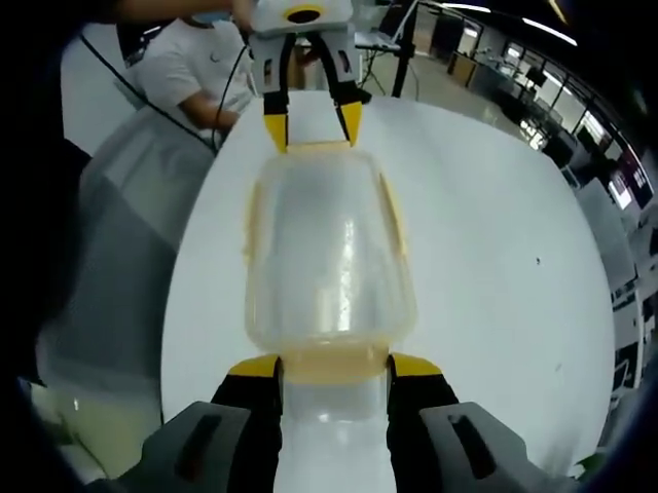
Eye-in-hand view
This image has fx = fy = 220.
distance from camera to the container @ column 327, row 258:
0.204m.
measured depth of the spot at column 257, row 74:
0.140m.
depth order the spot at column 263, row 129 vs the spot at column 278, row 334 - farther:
The spot at column 263, row 129.
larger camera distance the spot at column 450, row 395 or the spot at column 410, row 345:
The spot at column 410, row 345.
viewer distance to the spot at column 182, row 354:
0.194m.
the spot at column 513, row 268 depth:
0.259m.
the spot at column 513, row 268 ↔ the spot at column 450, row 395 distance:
0.317m.
